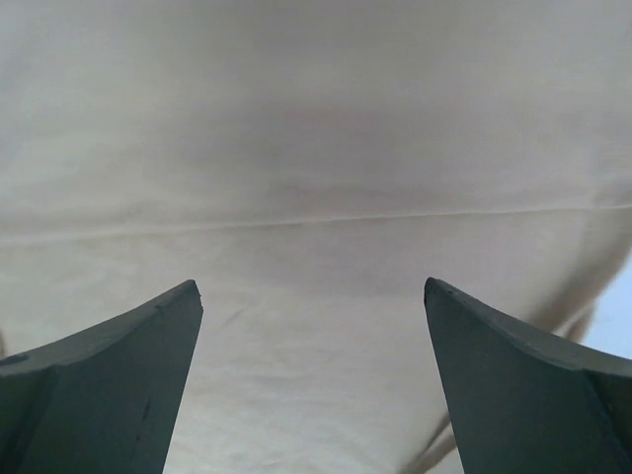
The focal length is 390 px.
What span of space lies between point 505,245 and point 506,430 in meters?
0.175

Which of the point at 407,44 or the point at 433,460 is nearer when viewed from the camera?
the point at 407,44

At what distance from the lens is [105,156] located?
0.231m

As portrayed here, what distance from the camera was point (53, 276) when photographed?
0.868 feet

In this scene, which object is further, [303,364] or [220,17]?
[303,364]

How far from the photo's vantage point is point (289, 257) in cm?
24.5

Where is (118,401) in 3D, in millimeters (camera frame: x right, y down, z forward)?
(-45, 36, 86)

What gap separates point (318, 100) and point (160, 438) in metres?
0.176

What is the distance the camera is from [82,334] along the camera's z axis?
0.302ft

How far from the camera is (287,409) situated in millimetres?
288

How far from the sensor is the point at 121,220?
247 millimetres

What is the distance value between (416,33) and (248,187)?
125 millimetres

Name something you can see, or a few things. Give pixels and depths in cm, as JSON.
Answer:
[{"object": "cloth", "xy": [316, 148], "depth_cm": 22.2}]

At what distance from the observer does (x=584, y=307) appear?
25.0 cm

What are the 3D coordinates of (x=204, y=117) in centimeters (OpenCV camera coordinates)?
(-6.4, -7.0, 21.8)

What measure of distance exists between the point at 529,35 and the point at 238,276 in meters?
0.215

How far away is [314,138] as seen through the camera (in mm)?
220

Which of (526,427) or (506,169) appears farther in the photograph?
(506,169)
